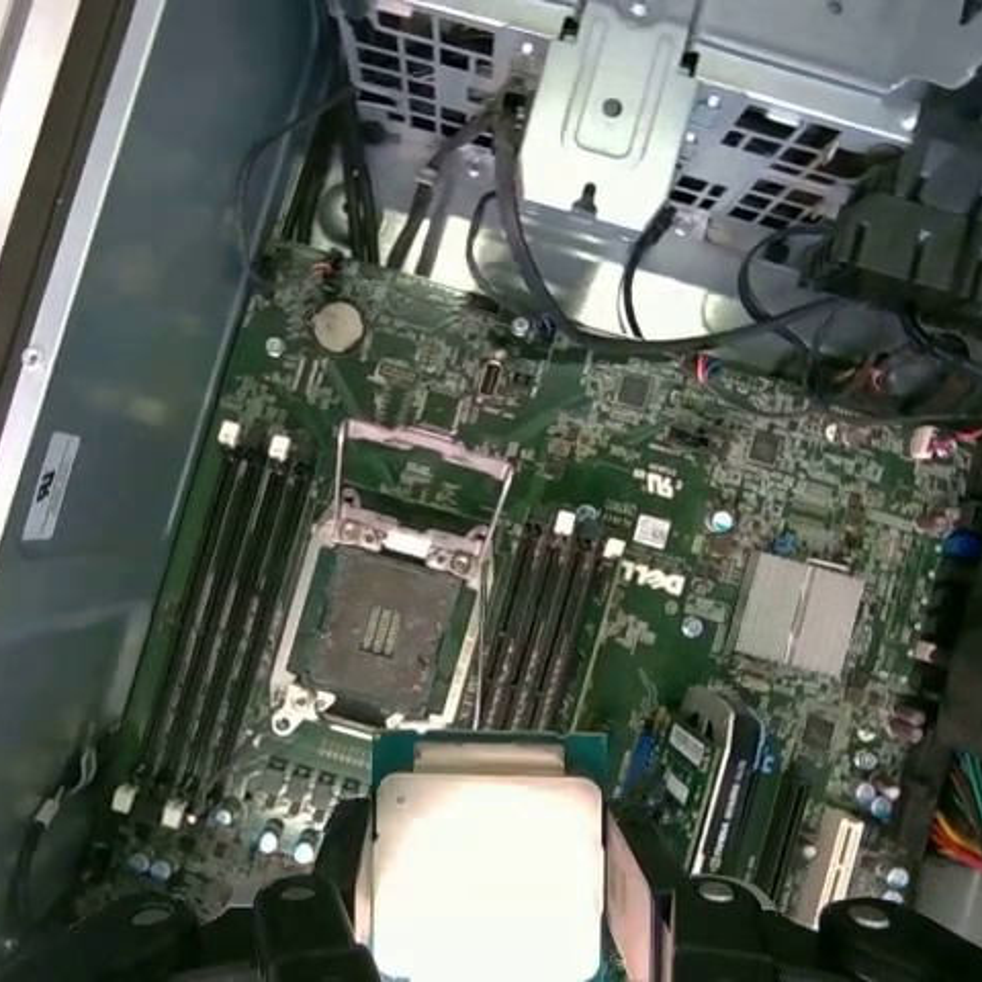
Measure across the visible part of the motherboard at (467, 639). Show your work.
Actual span ≈ 31.0 cm
Edges: (173, 558), (905, 760)
Span in the image = sqrt((905 - 173)^2 + (760 - 558)^2) = 759 px
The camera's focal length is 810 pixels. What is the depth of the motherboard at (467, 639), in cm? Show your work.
Depth = focal length * actual span / span in the image = 810 * 31.0 / 759 = 33.1 cm
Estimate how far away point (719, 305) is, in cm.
34.9
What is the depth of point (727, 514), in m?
0.324
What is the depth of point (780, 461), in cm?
33.3
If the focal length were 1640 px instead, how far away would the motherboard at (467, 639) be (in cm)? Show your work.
Depth = focal length * actual span / span in the image = 1640 * 31.0 / 759 = 67.0 cm
